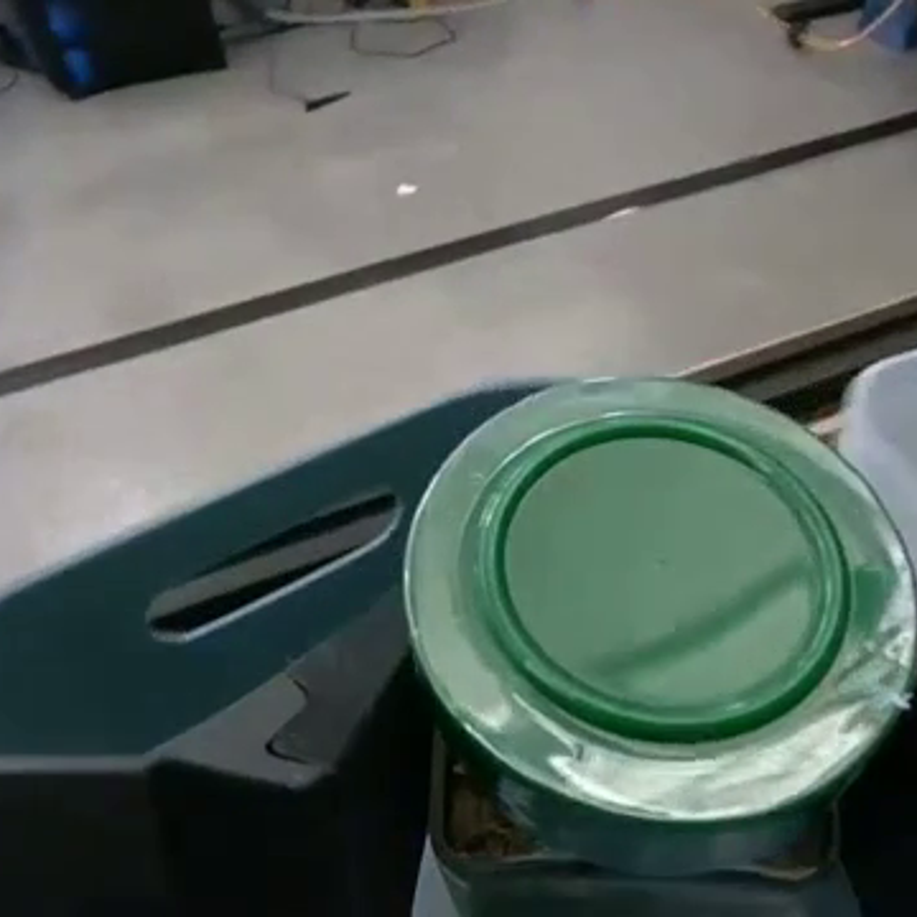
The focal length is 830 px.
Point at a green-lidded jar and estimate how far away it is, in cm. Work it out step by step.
Pixel: (661, 582)
Edges: (463, 441), (841, 787)
Apparent size = √((841 − 463)² + (787 − 441)²) = 512 px
True size ≈ 4.6 cm
Depth = focal length × true size / apparent size = 830 × 4.6 / 512 = 7.5 cm
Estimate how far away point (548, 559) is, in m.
0.076
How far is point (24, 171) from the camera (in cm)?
196.3
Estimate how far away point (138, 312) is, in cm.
159.8
